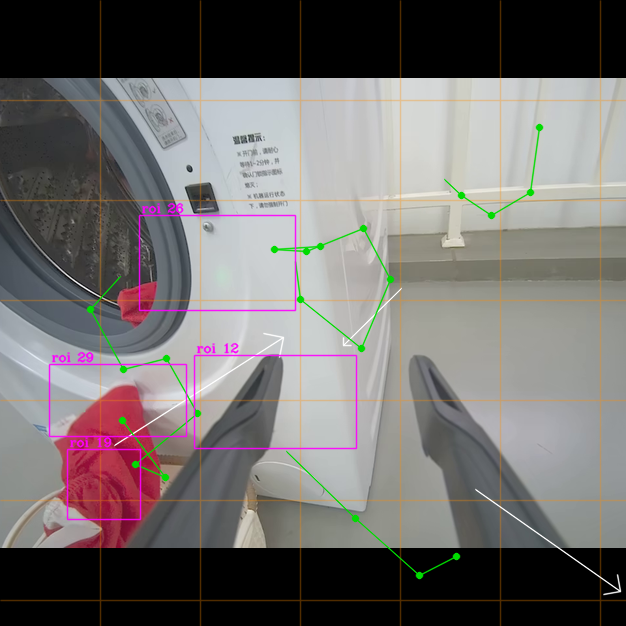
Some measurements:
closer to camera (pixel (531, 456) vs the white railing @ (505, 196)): pixel (531, 456)
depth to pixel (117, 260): 67.3 centimetres
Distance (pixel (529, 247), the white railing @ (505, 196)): 18.7 centimetres
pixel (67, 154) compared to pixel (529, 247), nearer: pixel (67, 154)
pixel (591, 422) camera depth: 52.9 centimetres
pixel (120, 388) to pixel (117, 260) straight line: 36.2 centimetres
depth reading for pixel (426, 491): 48.6 centimetres
